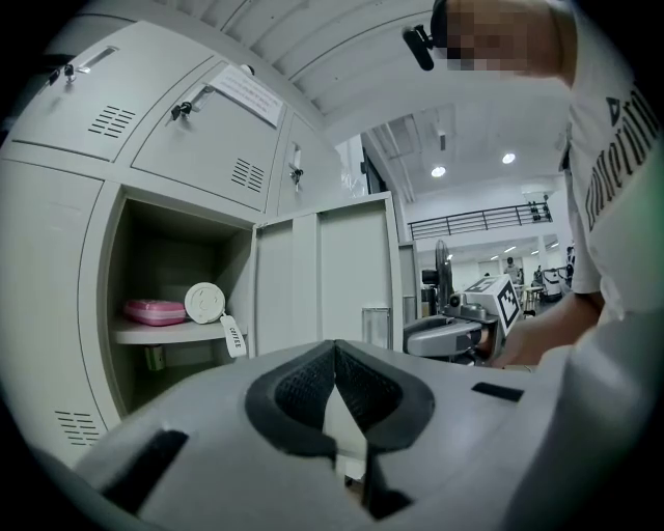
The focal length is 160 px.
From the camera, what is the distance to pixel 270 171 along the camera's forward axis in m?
0.326

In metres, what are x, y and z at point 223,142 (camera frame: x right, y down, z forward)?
(-0.219, -0.246, 0.228)

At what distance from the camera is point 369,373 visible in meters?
0.066

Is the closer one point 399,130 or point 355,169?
point 355,169

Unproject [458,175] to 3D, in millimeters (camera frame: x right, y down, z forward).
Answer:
(4339, -3105, 4151)

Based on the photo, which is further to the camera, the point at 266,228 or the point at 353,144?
the point at 353,144

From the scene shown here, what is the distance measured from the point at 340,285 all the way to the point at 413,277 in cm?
27.9

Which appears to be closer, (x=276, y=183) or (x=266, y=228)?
(x=266, y=228)

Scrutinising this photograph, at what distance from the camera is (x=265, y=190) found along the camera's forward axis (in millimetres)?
312

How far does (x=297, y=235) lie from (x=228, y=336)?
0.225 meters

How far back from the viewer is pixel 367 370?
6.8 cm

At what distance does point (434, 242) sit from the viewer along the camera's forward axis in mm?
5103

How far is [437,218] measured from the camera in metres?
5.012

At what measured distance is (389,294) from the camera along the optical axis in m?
0.188

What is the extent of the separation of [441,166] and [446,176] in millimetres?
591

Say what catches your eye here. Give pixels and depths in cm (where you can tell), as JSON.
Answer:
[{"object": "pink case", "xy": [156, 311]}, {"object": "hanging tag", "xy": [233, 335], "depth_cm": 24.8}, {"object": "white disc", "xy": [204, 302], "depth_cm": 27.8}]

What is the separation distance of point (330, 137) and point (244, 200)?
1494mm

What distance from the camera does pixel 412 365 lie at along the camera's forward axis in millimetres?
62
